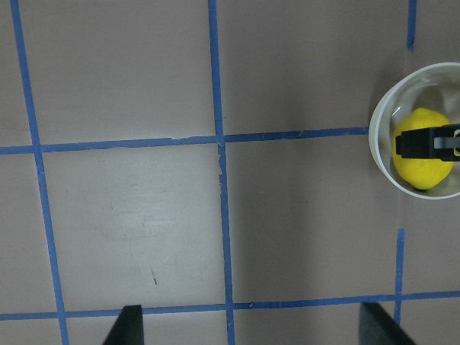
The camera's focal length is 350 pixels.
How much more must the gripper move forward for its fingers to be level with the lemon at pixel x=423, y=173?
roughly 26.0 centimetres

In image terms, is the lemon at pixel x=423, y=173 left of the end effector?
no

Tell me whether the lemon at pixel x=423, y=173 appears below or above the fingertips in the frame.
above

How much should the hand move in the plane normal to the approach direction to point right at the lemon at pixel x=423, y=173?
right 22.1 centimetres and up 4.1 centimetres

